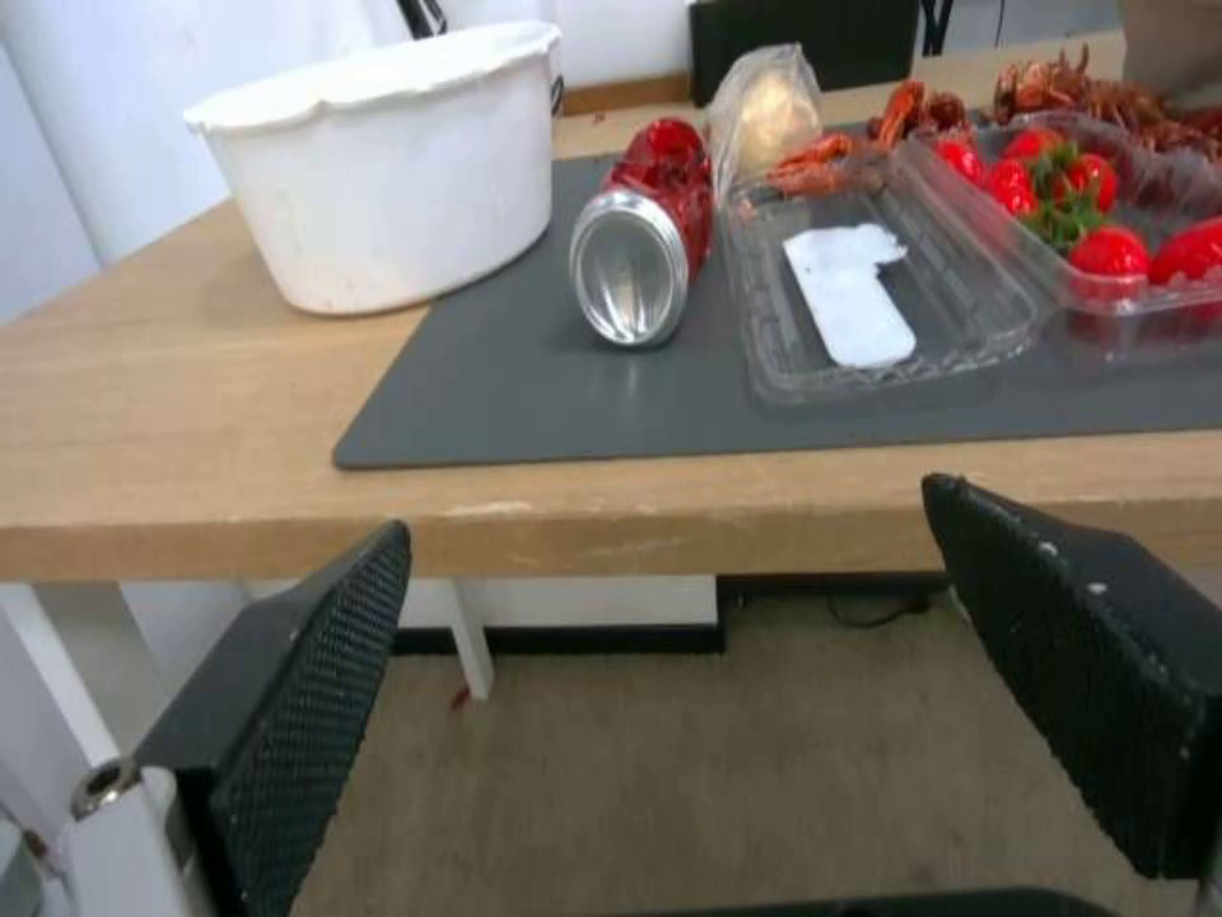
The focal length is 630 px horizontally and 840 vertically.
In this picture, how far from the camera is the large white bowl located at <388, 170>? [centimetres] Approximately 33.1 centimetres.
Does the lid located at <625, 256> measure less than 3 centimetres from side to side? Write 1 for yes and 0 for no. 0
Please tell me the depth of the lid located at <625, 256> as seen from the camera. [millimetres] I'd estimate 277 millimetres.
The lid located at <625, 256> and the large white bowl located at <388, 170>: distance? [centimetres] The distance is about 14.4 centimetres.
